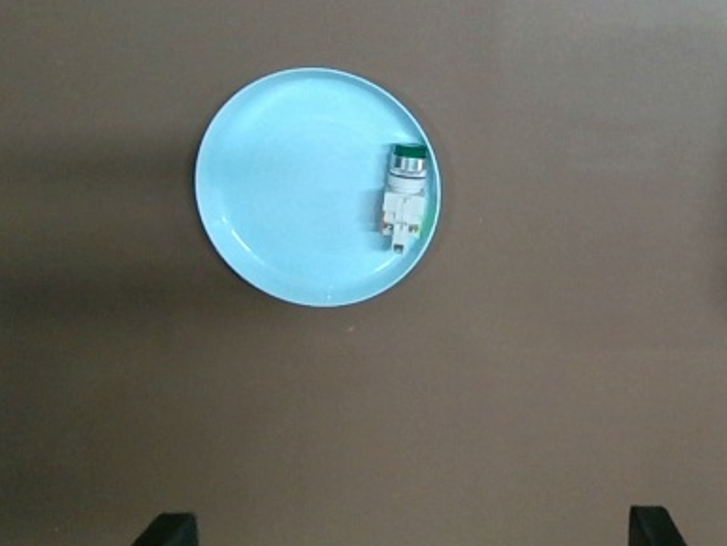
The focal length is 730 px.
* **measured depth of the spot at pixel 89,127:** 58.2 centimeters
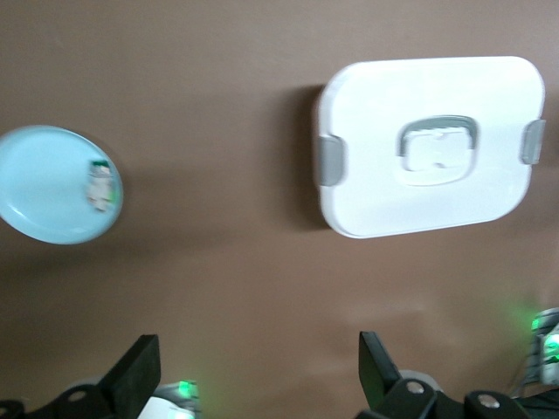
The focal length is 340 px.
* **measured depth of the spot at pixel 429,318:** 76.8 centimeters
